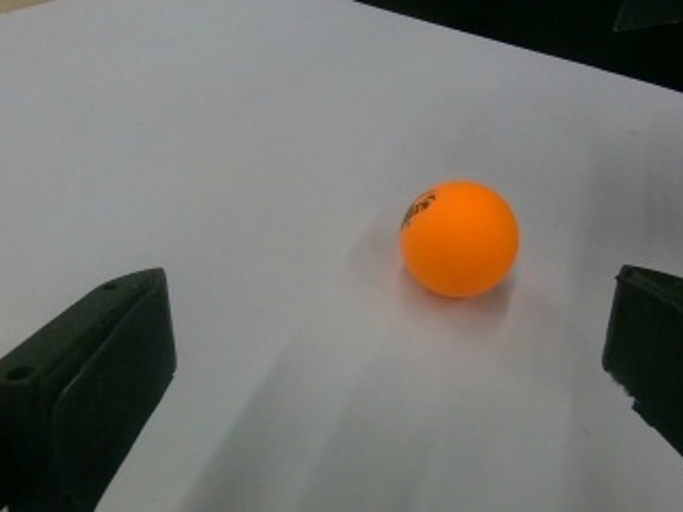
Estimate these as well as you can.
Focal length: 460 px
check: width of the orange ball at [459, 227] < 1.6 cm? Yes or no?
No.
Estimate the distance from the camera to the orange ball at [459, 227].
14.5 cm.
